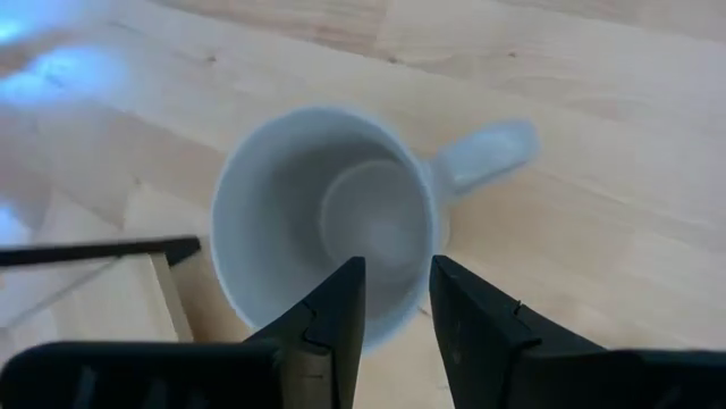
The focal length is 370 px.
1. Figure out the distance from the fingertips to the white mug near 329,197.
Approx. 13.2 cm
